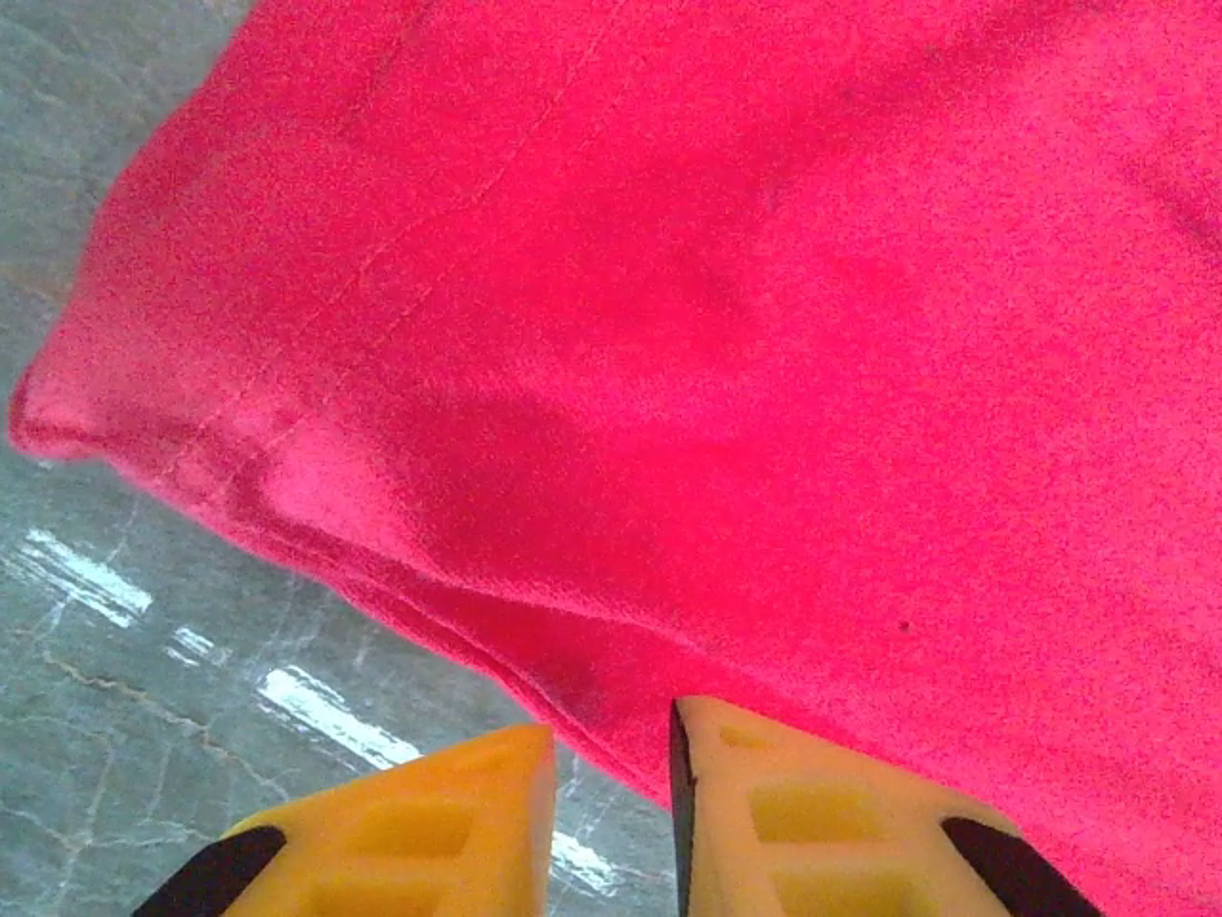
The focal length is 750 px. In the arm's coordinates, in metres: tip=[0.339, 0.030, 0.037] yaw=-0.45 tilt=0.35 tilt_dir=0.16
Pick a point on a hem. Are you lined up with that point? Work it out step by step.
Hem: at (573, 688)
Spot straight below the gripper: (573, 659)
Offset right in the picture ≈ -0.001 m
Offset up in the picture ≈ -0.005 m
Picture right, in the arm's axes = (cos(yaw), sin(yaw)) = (cos(-0.45), sin(-0.45)) = (0.900, -0.435)
Picture up, in the arm's axes = (-sin(yaw), cos(yaw)) = (0.435, 0.900)
Move = offset right × picture right + offset up × picture up = -0.001 × (0.900, -0.435) + (-0.005) × (0.435, 0.900) = (-0.003, -0.004) m
Target = tip + move = (0.339, 0.030) + (-0.003, -0.004) = (0.336, 0.026) m
Distance to move = √((-0.003)² + (-0.004)²) = 0.005 m
Lined up (within 0.02 m)? 0.005 < 0.02, so yes
